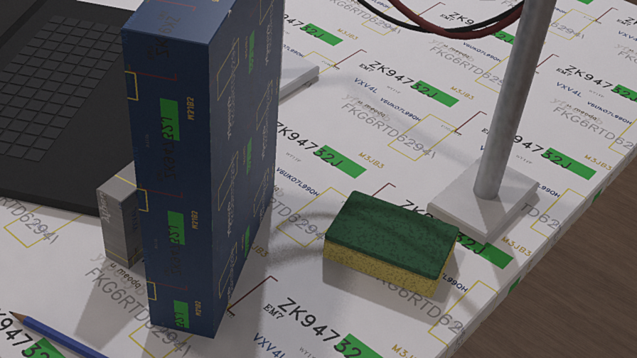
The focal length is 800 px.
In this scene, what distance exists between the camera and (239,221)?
2.240ft

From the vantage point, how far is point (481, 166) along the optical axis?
0.794 meters

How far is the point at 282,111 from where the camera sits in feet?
3.023

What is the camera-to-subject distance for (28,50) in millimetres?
953

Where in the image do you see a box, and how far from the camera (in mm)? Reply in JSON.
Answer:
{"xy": [201, 146], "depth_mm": 539}

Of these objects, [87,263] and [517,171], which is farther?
[517,171]

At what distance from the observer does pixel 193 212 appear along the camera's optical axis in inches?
22.93

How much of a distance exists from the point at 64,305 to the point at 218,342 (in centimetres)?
13.9

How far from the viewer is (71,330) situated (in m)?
0.673

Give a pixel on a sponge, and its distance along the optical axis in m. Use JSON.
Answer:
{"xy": [391, 243], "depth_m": 0.735}

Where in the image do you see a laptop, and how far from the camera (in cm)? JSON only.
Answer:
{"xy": [62, 101], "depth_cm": 88.3}

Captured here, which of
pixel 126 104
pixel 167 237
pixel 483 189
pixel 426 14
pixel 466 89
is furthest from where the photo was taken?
pixel 426 14

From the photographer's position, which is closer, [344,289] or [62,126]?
[344,289]

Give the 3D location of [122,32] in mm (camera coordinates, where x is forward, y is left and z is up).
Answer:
(493, 120, 90)

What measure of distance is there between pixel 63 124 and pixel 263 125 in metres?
0.273

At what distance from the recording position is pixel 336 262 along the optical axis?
0.753 metres

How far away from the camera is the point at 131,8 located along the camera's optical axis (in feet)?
3.499

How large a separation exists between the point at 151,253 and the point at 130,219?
82 mm

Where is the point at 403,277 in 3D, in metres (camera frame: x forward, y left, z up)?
(0.725, -0.077, -0.089)

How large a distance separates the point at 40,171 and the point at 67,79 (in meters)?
0.160
